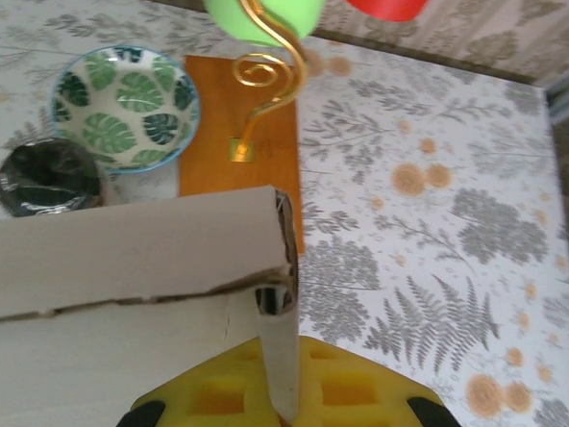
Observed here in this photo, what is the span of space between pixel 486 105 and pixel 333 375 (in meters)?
0.519

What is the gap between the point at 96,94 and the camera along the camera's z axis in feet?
1.144

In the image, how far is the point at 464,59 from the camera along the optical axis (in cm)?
50.2

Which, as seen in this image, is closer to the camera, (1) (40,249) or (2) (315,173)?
(1) (40,249)

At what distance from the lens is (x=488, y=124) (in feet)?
1.582

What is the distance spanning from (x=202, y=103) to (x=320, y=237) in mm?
182

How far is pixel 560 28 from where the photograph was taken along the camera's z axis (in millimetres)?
445

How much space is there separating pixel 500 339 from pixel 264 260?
1.425 ft

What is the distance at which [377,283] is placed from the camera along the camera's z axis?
0.389 m

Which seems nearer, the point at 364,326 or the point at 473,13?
the point at 364,326

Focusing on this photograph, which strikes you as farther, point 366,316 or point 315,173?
point 315,173

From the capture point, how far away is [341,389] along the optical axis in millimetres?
72

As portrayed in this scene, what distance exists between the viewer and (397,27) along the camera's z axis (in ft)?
1.504

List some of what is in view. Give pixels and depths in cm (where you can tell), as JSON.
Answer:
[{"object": "wooden block", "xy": [258, 165], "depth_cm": 37.5}, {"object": "black-lidded jar", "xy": [46, 179], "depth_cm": 23.6}, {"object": "paper box", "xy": [115, 249], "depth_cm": 6.6}, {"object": "gold wire stand", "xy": [294, 52]}, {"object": "leaf-patterned bowl", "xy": [125, 104], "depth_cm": 36.7}]

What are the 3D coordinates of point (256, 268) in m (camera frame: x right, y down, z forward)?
(-0.005, 0.009, 0.062)

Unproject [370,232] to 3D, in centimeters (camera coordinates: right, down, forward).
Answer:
(9.2, 2.0, 40.3)

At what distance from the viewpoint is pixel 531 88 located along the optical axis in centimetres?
51.5

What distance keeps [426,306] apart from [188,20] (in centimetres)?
40.9
